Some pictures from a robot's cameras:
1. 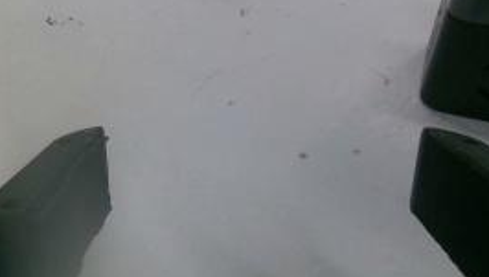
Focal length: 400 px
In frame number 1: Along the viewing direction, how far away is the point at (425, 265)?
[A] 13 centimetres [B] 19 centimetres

A

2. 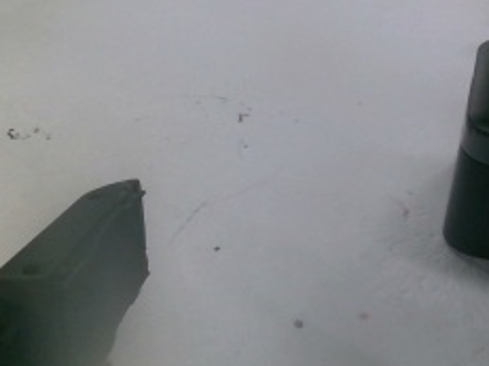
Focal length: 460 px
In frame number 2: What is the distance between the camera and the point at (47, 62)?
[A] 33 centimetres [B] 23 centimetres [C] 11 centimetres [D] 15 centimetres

A

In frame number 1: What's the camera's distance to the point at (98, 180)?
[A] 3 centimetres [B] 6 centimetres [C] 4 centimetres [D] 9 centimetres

D

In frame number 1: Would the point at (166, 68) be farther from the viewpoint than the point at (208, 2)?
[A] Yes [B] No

B

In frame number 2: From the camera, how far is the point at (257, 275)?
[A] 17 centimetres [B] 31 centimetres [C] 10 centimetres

A

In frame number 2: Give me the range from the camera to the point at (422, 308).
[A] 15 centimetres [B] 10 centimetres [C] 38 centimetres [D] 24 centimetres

A

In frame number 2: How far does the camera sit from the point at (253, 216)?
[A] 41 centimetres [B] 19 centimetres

B

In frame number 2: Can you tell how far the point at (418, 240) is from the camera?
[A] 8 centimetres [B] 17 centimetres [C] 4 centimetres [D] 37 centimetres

B

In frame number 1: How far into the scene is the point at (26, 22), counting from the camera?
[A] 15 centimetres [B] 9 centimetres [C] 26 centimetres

C

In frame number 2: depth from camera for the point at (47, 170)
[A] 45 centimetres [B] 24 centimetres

B

